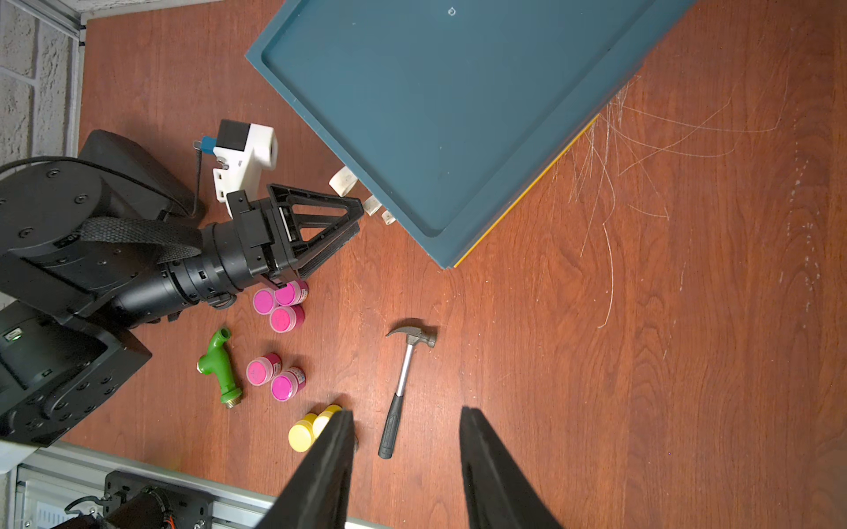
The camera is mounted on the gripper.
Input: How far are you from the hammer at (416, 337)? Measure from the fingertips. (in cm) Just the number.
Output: 28.5
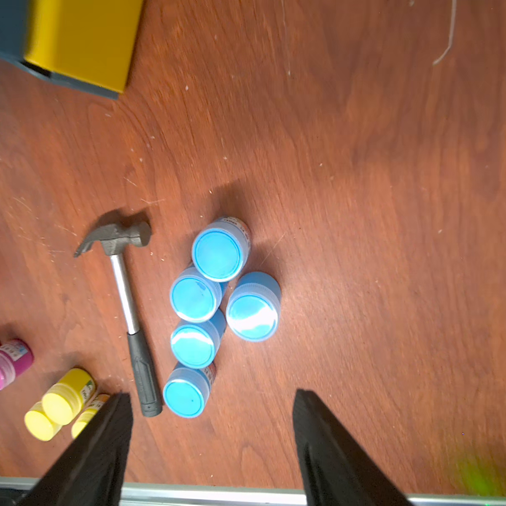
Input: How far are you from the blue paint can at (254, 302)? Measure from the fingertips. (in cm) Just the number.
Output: 8.0
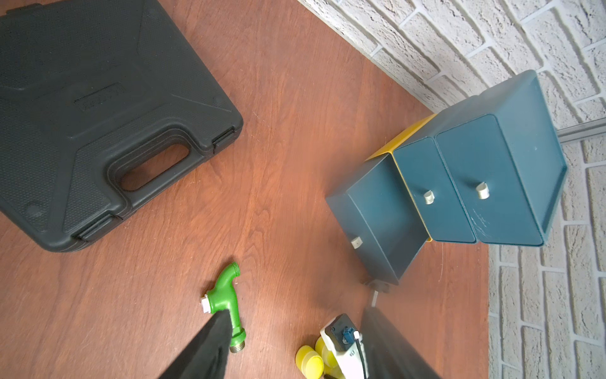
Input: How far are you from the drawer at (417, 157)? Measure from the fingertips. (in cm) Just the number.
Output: 33.7
